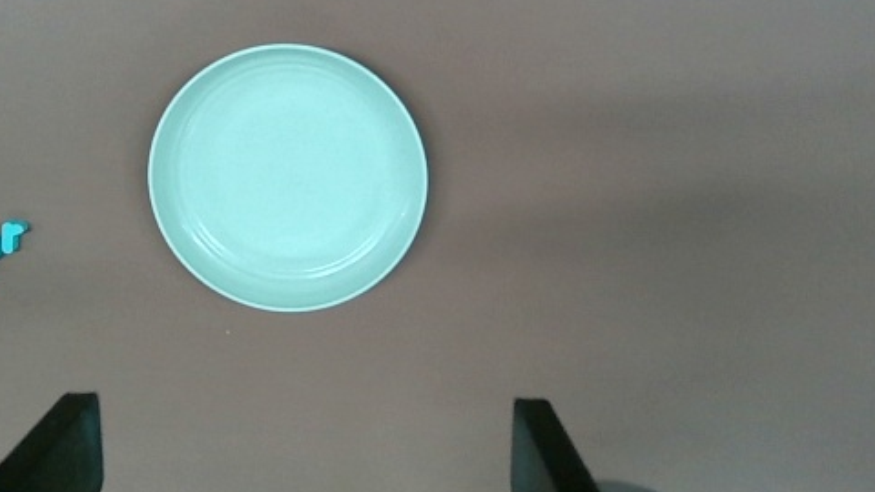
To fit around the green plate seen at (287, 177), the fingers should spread 19.8 centimeters.
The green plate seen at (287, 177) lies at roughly 52.2 centimeters from the camera.
